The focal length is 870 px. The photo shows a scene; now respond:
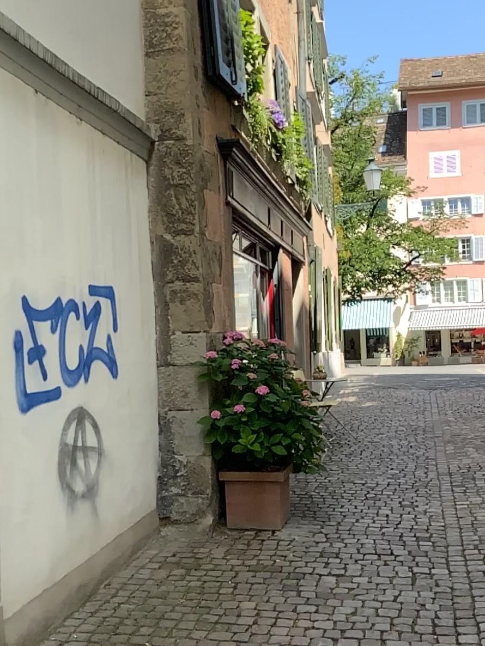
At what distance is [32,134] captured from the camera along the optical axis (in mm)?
4169

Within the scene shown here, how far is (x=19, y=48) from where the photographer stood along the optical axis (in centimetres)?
406

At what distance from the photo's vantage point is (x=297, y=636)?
398cm

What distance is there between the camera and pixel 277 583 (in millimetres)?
4740

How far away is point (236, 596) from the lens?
14.9ft

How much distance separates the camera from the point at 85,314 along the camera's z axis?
4.70m

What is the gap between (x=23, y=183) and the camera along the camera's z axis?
4.05m

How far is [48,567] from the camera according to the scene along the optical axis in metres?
4.13

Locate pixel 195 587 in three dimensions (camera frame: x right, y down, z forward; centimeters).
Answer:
(-25, 143, 469)

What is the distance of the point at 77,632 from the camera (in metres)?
4.07
